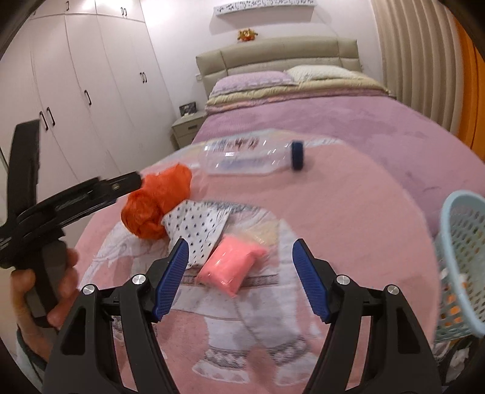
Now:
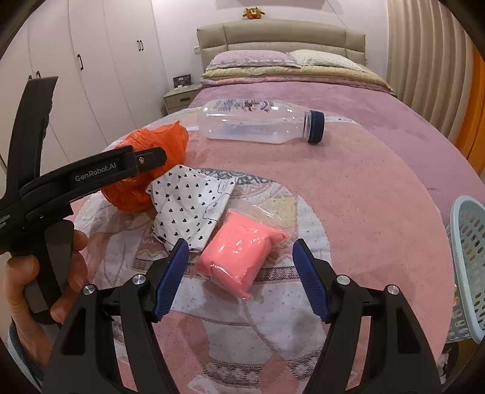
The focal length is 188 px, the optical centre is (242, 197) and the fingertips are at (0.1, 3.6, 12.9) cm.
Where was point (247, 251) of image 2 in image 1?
[234, 263]
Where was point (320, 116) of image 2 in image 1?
[299, 145]
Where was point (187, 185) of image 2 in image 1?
[192, 216]
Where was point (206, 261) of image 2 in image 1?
[205, 272]
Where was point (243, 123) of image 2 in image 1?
[237, 158]
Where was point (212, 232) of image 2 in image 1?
[211, 251]
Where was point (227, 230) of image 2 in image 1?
[222, 248]
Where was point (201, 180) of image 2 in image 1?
[203, 211]
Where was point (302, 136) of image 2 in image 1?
[286, 165]
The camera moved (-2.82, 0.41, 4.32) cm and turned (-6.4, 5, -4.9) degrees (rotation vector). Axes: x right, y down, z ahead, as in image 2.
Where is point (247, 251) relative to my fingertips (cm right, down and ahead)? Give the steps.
Same point in image 1: (234, 263)
Lens distortion: small
Corrected for the turn = (234, 263) rotated by (6.4, -5, 4.9) degrees = (213, 239)
Shift in x = 213 - 247 = -34 px
Pixels from centre = 213 - 242 = -29 px
Depth = (focal length × move right - pixels from centre × move ahead) / shift = (188 × (-2.82) - (-29) × 4.32) / (-34) = (-530.16 - (-125.28)) / (-34) = -404.88 / (-34) = 11.9 cm
Right of the camera = (x - centre x) × depth / focal length = (247 - 242) × 11.9 / 188 = 0.3 cm
Down from the camera = (y - centre y) × depth / focal length = (251 - 197) × 11.9 / 188 = 3.4 cm
Offset = (right, down, depth) - fingertips = (0.3, 3.4, 11.9) - (0.1, 3.6, 12.9) = (0.2, -0.2, -1.0) cm
Would the fingertips close on that exact spot? yes
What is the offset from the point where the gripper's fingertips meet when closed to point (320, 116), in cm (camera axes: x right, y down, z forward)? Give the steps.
Same point in image 1: (299, 145)
Lens distortion: too large to triangulate
Estimated depth ≈ 19.3 cm
Right of the camera ≈ 9.2 cm
Down from the camera ≈ -9.6 cm
Offset = (right, down, depth) - fingertips = (9.2, -9.6, 19.3) - (0.1, 3.6, 12.9) = (9.1, -13.2, 6.4) cm
Would the fingertips close on that exact spot? no
